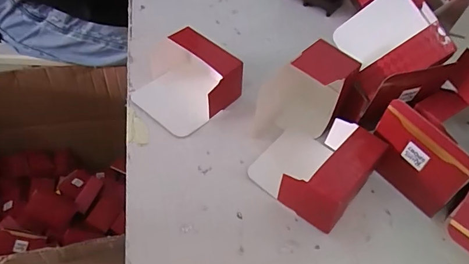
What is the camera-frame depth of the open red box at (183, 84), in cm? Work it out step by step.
Opposite edges: (217, 45), (163, 127)
Real size parallel to the image plane: about 11.6 cm
Size in the image = sqrt((217 - 163)^2 + (127 - 45)^2) = 98 px
Focal length: about 390 px
Distance = focal length * real size / size in the image = 390 * 11.6 / 98 = 46.2 cm
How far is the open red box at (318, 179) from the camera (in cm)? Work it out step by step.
Opposite edges: (361, 126), (298, 215)
Real size parallel to the image plane: about 11.1 cm
Size in the image = sqrt((361 - 298)^2 + (215 - 126)^2) = 109 px
Distance = focal length * real size / size in the image = 390 * 11.1 / 109 = 39.7 cm
